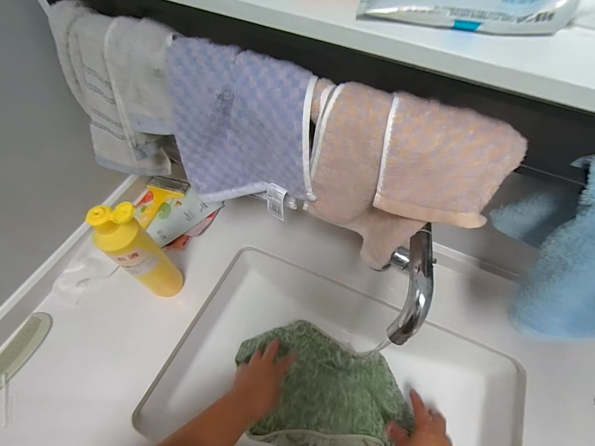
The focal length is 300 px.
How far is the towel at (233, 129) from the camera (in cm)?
35.2
